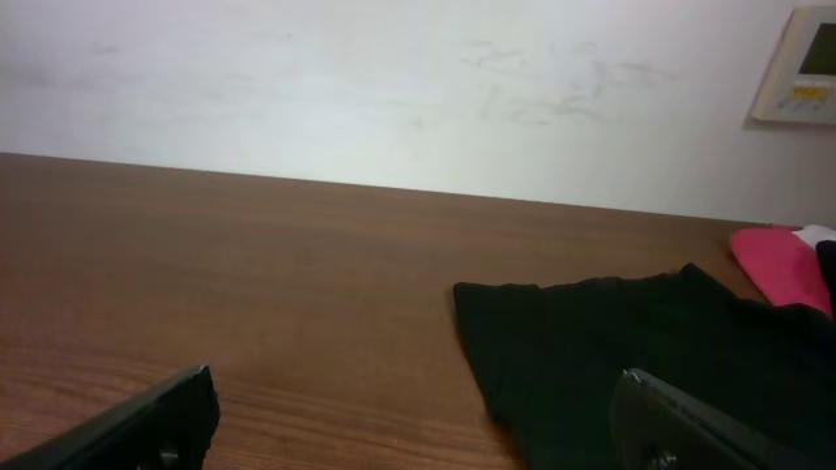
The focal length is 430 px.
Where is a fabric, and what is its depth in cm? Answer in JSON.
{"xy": [776, 259], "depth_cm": 45.3}
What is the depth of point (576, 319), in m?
0.39
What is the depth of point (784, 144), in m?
0.54
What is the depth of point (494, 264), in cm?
46.7
